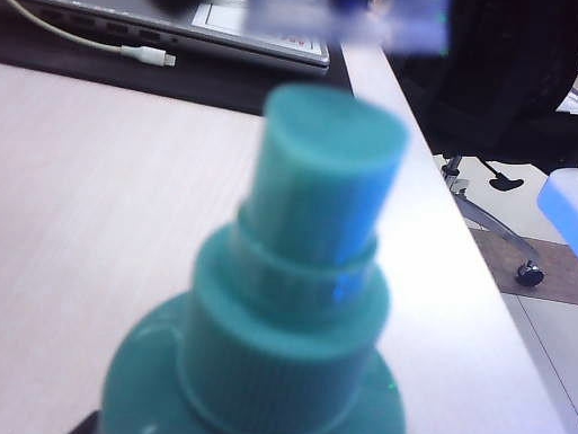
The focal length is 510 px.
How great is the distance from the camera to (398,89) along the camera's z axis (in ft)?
1.312

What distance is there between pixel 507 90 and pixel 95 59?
0.894 metres

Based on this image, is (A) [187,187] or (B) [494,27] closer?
(A) [187,187]

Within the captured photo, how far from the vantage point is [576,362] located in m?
1.282

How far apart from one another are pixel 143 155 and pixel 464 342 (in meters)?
0.166

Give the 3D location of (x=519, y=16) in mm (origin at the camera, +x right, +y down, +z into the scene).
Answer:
(418, -363, 937)

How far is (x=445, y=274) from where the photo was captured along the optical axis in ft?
0.745

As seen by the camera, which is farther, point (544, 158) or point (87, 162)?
point (544, 158)

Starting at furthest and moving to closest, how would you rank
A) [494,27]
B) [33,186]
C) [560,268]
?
[560,268] > [494,27] > [33,186]

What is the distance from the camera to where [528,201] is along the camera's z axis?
1.826 m

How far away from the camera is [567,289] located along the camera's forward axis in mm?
1499

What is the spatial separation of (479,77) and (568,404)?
2.511 feet

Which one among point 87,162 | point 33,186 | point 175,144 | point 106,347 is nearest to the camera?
point 106,347

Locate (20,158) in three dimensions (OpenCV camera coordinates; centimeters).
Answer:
(-11.6, -2.5, 22.3)

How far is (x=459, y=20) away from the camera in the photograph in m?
0.968

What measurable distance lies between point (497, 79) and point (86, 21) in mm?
872

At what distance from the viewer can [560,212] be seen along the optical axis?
0.342 meters

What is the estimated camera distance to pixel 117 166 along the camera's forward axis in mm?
235

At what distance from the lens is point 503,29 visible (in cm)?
95.5

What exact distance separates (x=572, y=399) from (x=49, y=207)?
4.280 feet

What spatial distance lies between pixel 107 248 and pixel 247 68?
0.198 m

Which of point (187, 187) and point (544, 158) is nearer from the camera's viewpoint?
point (187, 187)

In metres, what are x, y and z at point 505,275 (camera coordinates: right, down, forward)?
(0.627, 0.170, 1.489)
